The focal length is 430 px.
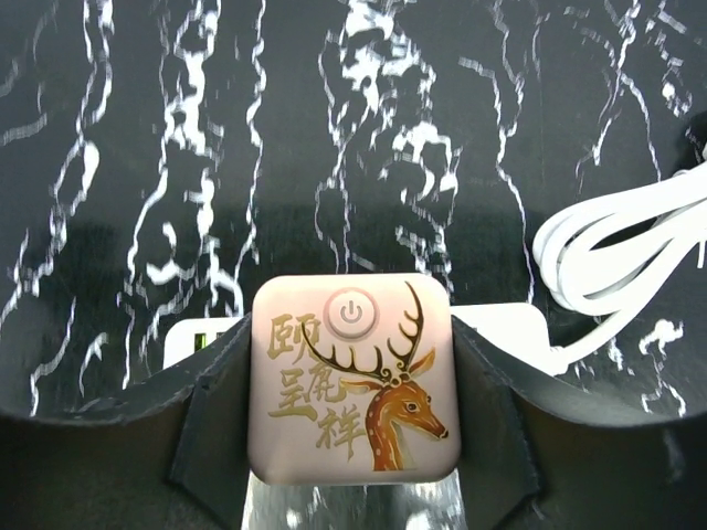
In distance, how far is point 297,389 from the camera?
115 millimetres

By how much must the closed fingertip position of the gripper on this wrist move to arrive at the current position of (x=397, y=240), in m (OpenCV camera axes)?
(0.021, -0.034, 0.069)

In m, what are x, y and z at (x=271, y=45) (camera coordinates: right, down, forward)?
(-0.050, -0.129, 0.248)

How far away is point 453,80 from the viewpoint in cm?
23.8

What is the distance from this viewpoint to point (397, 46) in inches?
9.62

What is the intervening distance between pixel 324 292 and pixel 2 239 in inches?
8.24

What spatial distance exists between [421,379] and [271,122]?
0.18m

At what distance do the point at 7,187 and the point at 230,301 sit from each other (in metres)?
0.14

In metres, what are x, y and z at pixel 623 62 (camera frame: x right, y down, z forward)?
(0.147, -0.115, 0.236)

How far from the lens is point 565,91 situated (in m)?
0.23

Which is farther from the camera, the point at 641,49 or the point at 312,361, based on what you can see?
the point at 641,49

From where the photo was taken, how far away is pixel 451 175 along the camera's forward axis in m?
0.23

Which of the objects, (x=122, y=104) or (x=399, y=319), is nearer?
(x=399, y=319)

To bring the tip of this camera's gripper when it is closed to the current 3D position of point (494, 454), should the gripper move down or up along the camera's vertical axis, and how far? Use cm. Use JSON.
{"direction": "down", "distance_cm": 2.0}

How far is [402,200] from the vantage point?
22.3 centimetres

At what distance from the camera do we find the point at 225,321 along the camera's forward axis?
0.685 ft

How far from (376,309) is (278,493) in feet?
0.40

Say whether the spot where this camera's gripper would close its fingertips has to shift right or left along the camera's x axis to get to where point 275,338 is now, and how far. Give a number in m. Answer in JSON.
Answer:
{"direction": "left", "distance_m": 0.021}

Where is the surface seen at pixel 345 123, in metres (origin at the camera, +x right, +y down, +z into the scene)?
(-0.007, -0.080, 0.235)

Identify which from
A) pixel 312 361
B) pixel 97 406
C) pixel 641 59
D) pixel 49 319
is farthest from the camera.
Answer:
pixel 641 59

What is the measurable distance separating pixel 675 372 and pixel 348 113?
0.21 m

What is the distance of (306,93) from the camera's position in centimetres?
24.0

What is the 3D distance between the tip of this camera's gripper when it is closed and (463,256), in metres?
0.09

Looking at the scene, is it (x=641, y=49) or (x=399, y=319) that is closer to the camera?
(x=399, y=319)

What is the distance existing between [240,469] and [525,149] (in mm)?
201

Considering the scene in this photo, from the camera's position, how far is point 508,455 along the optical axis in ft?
0.28

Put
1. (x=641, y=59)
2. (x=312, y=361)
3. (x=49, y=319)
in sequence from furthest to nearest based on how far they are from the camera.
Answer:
(x=641, y=59) > (x=49, y=319) > (x=312, y=361)
